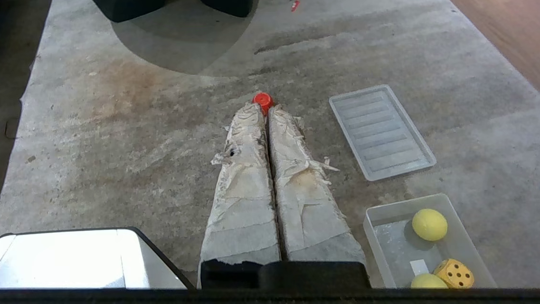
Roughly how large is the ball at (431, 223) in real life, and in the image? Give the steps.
True size ≈ 6.5 cm
Edges: (419, 236), (441, 213)
Size in pixels = sqrt((441 - 419)^2 + (236 - 213)^2) = 32 px
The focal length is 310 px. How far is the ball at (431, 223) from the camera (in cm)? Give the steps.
Depth = focal length * true size / size in pixels = 310 * 6.5 / 32 = 63.0 cm
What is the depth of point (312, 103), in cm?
88.9
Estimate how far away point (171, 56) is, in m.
1.06
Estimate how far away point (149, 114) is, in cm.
93.7
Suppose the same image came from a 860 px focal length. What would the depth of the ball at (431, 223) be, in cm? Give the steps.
Depth = focal length * true size / size in pixels = 860 * 6.5 / 32 = 174.7 cm
